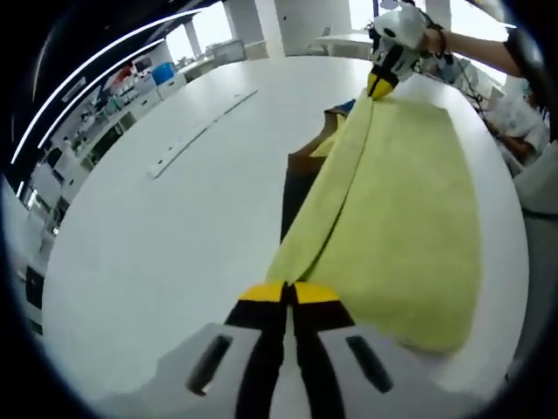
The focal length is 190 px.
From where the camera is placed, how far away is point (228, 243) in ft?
0.51

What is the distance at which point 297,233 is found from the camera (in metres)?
0.14

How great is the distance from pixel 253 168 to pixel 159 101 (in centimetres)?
226.3

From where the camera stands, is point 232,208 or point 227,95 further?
point 227,95

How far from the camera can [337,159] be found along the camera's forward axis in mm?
176

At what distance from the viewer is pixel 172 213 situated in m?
0.19

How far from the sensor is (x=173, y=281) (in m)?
0.14

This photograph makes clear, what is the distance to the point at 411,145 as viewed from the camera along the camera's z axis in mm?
189

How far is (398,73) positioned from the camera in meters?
0.21

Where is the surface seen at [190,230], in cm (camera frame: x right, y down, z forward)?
(-9.8, 2.5, 16.9)

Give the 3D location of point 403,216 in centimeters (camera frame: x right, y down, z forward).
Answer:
(10.2, 1.0, 13.8)

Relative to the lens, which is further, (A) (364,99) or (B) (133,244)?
(A) (364,99)

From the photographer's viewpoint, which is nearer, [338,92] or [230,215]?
[230,215]

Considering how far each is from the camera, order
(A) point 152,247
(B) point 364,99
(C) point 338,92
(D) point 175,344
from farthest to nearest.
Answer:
(C) point 338,92 > (B) point 364,99 > (A) point 152,247 > (D) point 175,344

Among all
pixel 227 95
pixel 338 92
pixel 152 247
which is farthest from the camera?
pixel 227 95

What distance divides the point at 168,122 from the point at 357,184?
483 mm

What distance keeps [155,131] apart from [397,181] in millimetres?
538

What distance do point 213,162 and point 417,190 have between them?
244 millimetres

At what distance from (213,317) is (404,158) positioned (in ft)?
0.81

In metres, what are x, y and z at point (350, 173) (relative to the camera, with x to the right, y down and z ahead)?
(0.062, -0.032, 0.171)

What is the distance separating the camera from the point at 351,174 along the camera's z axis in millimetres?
171

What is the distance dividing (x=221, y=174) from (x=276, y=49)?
4636 millimetres

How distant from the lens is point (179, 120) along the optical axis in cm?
36.1

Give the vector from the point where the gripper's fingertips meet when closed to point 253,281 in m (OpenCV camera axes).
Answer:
(-0.023, 0.008, 0.008)

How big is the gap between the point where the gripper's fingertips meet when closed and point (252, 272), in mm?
27

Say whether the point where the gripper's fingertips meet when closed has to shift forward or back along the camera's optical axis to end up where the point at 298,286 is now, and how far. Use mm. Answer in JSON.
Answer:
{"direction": "back", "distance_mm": 20}

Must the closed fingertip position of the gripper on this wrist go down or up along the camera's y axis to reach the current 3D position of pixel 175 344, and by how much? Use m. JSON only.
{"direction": "down", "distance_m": 0.069}
